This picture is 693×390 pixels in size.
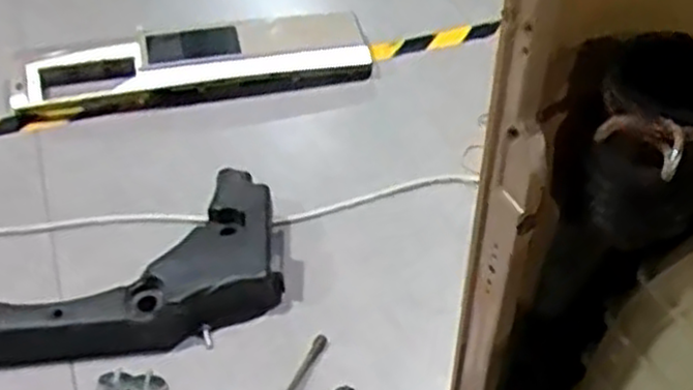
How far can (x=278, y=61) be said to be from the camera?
1326 millimetres

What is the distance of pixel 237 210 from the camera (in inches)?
43.66

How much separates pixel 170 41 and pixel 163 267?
488mm

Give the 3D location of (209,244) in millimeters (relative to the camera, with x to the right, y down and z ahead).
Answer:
(-176, 66, 1068)

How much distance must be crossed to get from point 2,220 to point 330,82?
0.534 meters

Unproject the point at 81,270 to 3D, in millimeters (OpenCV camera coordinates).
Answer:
(-353, 104, 1121)

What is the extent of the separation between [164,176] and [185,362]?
386mm

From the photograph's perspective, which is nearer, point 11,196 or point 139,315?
point 139,315

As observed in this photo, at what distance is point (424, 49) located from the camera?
1418 millimetres

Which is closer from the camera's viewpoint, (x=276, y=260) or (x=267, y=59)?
(x=276, y=260)

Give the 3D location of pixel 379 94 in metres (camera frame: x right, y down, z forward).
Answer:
(0.058, -0.170, 1.389)

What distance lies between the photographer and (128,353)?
3.310ft

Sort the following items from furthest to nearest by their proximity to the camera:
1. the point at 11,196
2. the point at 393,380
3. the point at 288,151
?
the point at 288,151 → the point at 11,196 → the point at 393,380

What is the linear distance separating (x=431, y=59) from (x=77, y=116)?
58.5 cm

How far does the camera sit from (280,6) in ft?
6.387

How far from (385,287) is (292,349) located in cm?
14.2

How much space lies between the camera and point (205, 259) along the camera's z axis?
103.6 centimetres

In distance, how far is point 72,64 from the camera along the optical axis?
1.334m

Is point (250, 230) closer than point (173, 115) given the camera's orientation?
Yes

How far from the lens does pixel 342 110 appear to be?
4.510 feet

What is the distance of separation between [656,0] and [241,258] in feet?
2.585

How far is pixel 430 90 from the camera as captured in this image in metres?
1.425

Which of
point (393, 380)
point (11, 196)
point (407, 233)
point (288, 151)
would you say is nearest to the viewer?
point (393, 380)
